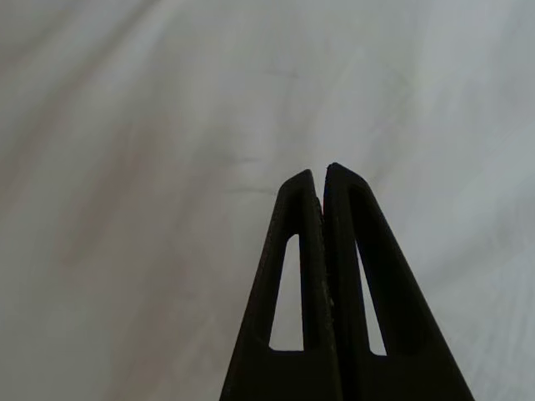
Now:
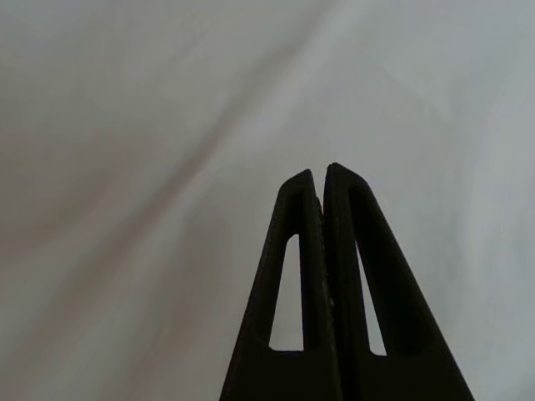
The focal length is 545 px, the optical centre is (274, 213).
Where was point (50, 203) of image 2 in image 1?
[16, 33]
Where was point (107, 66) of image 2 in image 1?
out of view
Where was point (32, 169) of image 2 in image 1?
out of view
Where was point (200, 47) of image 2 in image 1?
out of view
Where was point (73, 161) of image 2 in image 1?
out of view
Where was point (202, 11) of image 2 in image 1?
out of view
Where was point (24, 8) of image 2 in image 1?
out of view
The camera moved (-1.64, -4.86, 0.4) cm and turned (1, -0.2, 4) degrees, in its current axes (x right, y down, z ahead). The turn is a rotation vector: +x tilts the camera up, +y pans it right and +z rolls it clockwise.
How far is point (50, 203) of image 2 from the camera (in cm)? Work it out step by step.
In image 1: (16, 33)
Lens distortion: small
With the camera's turn undone = (16, 33) rotated by (-1, 0.2, -4) degrees = (8, 62)
Parallax in y = 62 - 203 = -141 px
Pixels from centre = 62 - 213 = -151 px
Depth = (focal length · move down - pixels from centre · move ahead) / parallax = (545 · (-4.86) - (-151) · 0.4) / (-141) = (-2648.7 - (-60.4)) / (-141) = -2588.3 / (-141) = 18.4 cm
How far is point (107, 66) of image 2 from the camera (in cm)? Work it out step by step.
In image 1: out of view, so can't triangulate
Estimated depth ≈ 17.1 cm
